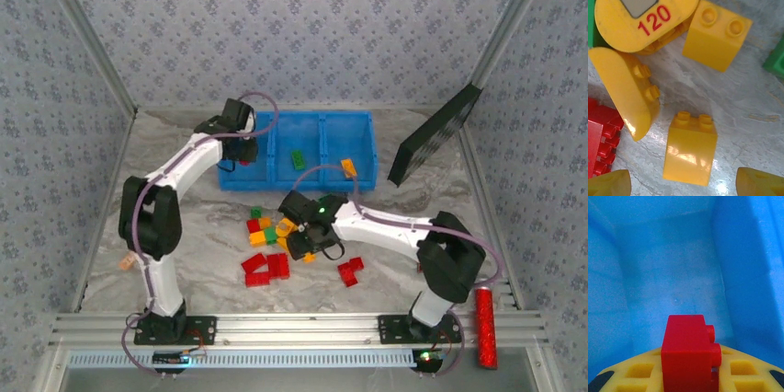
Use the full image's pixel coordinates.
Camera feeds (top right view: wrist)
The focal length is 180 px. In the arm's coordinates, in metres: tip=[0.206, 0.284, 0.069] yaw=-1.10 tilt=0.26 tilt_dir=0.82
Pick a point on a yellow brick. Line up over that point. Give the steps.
Yellow brick: at (689, 150)
Where the gripper would land: (686, 157)
Offset right in the image ≈ 0.001 m
Offset up in the image ≈ 0.005 m
Image right, in the arm's axes = (cos(yaw), sin(yaw)) = (cos(-1.10), sin(-1.10)) = (0.454, -0.891)
Image up, in the arm's axes = (-sin(yaw), cos(yaw)) = (0.891, 0.454)
Move = offset right · image right + offset up · image up = 0.001 · (0.454, -0.891) + 0.005 · (0.891, 0.454) = (0.005, 0.001) m
Target = tip + move = (0.206, 0.284) + (0.005, 0.001) = (0.211, 0.285) m
Distance to move = √(0.005² + 0.001²) = 0.005 m
Lined up already (within 0.02 m)? 0.005 < 0.02, so yes
